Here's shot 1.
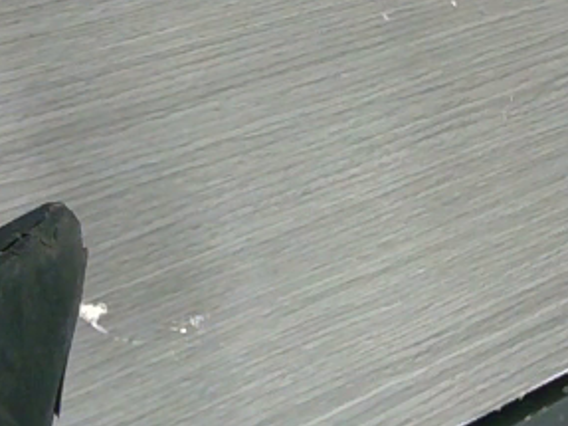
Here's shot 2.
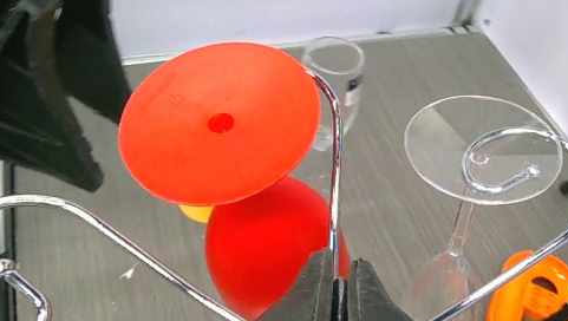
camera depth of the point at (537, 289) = 50.8 centimeters
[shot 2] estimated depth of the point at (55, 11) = 26.8 centimeters
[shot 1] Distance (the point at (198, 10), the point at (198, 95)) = 3.4 centimeters
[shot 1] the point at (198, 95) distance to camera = 33.3 centimeters
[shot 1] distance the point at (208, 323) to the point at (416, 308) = 8.9 centimeters
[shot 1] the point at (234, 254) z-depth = 33.7 centimeters
